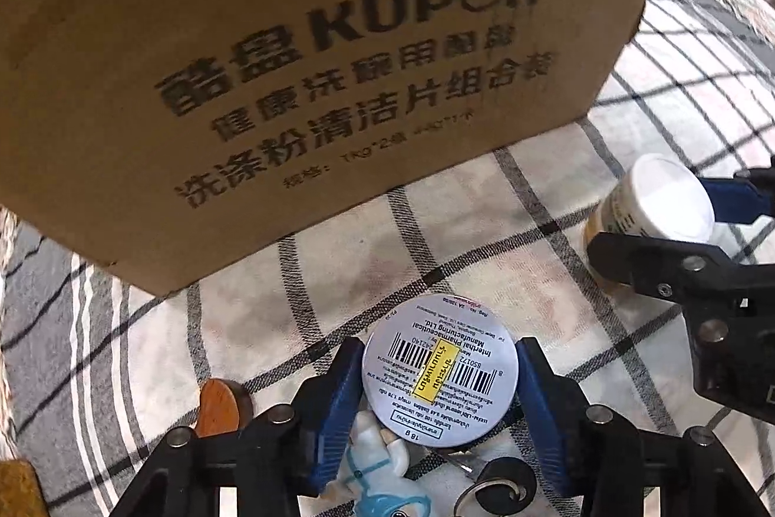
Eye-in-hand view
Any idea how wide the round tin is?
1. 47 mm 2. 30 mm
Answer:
1. 47 mm
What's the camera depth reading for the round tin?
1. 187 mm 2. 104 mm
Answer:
2. 104 mm
